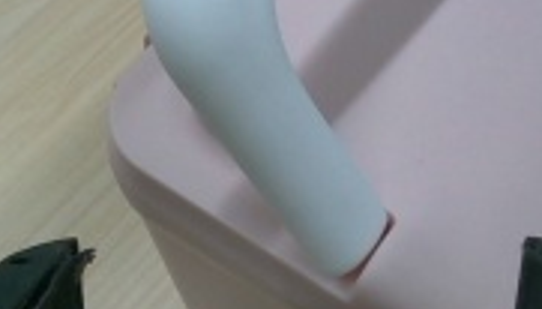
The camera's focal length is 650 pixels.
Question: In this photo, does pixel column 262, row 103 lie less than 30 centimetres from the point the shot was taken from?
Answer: yes

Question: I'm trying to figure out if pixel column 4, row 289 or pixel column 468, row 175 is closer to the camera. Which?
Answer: pixel column 4, row 289

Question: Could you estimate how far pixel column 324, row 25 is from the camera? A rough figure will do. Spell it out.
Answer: seventeen centimetres

